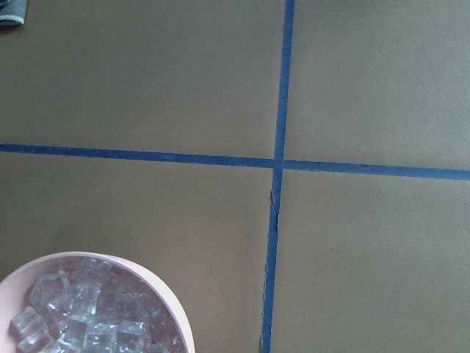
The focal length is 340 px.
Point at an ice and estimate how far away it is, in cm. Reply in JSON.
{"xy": [129, 332], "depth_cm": 30.8}
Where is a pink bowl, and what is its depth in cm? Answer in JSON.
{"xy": [15, 287], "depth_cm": 30.7}
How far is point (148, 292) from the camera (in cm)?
32.2
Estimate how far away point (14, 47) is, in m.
0.420
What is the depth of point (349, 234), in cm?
35.4
